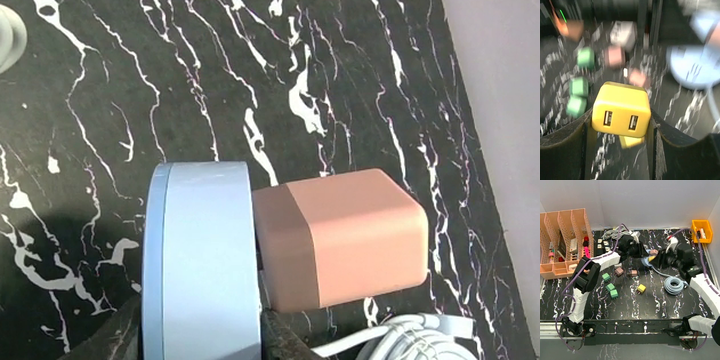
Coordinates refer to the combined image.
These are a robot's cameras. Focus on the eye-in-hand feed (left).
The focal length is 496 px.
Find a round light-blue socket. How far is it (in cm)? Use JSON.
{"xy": [203, 328], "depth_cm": 11.3}
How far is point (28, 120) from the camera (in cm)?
20.2
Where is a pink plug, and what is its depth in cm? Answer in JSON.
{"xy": [340, 238], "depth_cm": 13.0}
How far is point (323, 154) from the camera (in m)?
0.323
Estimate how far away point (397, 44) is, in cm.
38.9
